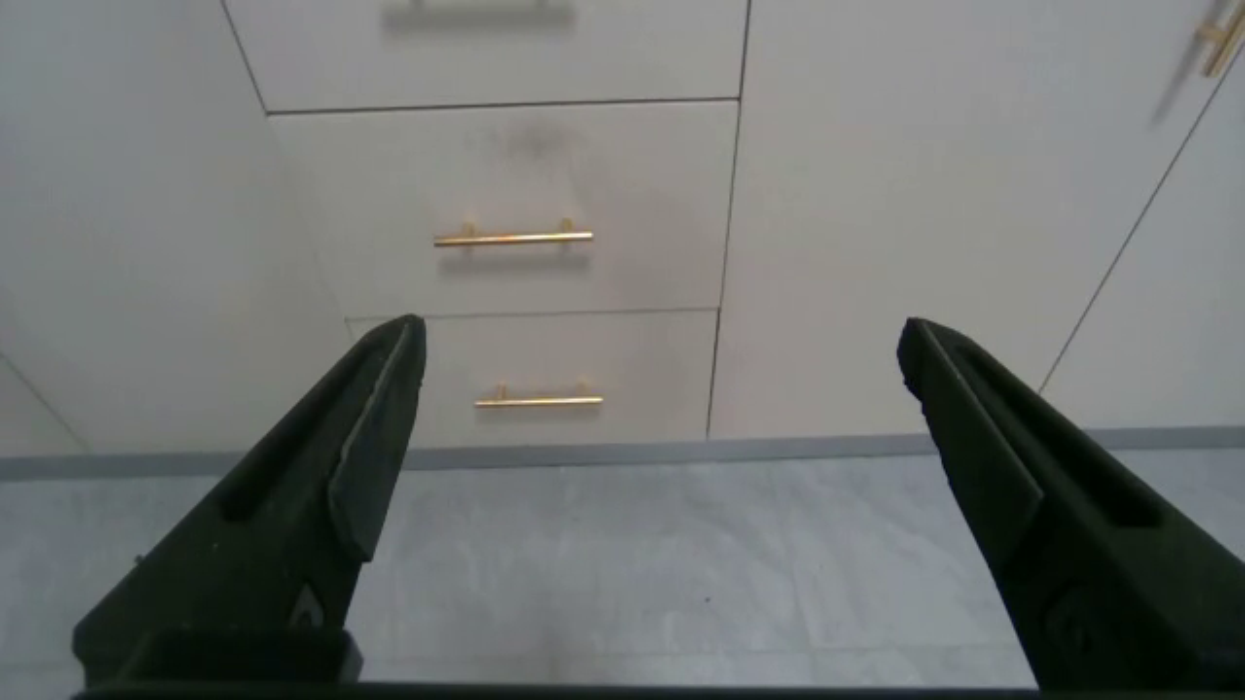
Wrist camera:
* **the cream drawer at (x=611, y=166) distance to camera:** 59.1 centimeters
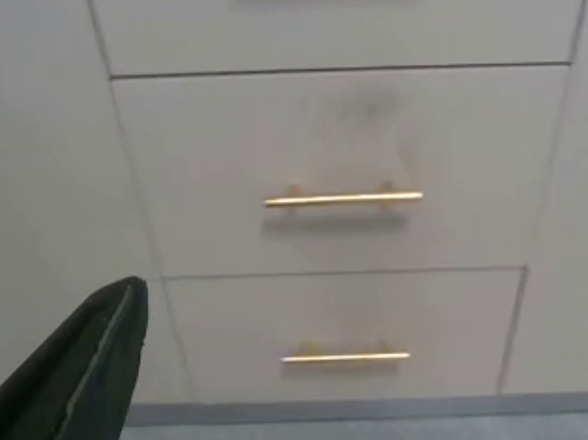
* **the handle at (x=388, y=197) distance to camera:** 63.5 centimeters
